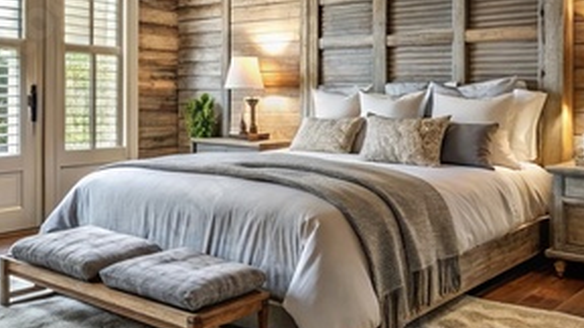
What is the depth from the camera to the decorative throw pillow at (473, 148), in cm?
383.8
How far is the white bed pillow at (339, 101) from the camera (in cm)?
492.6
